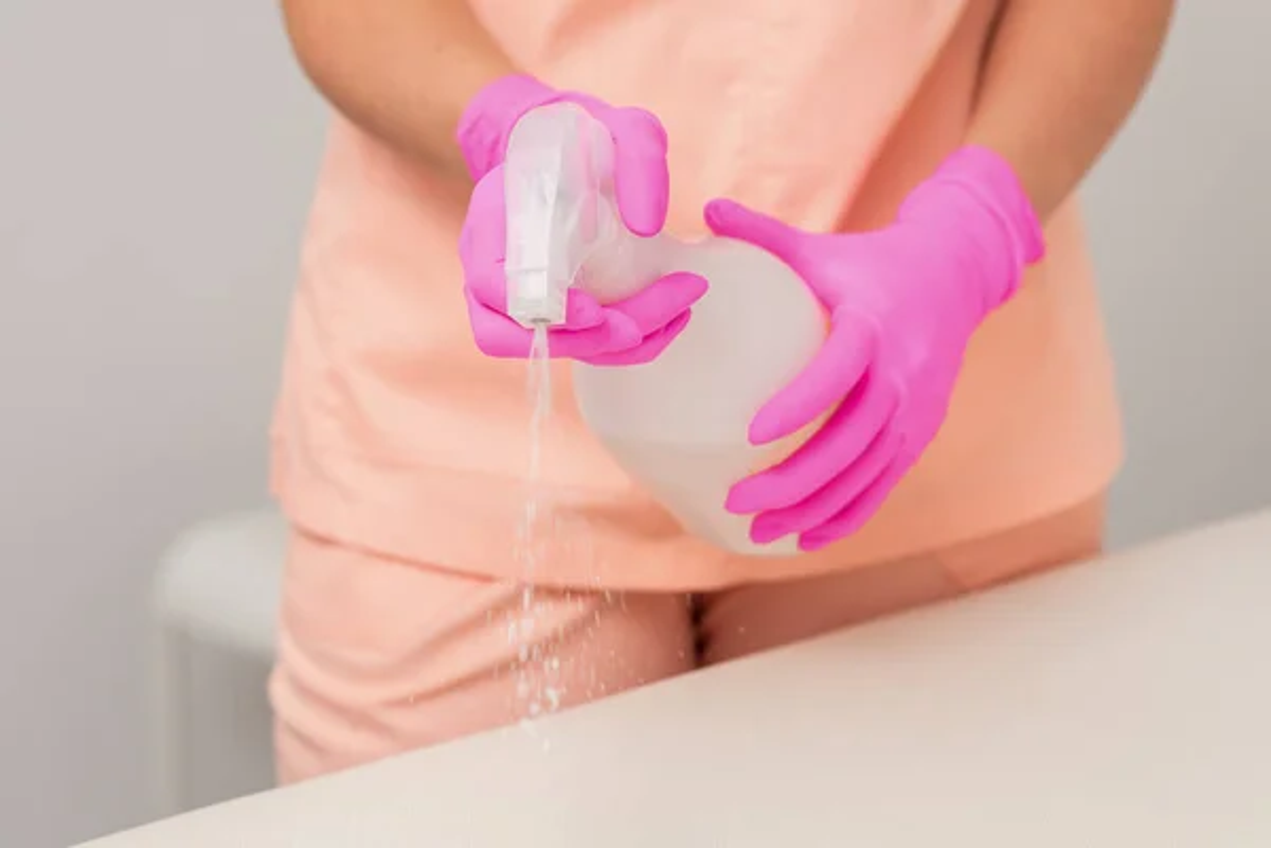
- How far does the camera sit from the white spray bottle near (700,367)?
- 38.9 in from the camera.
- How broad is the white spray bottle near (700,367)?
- Around 3.6 in, I'd say.
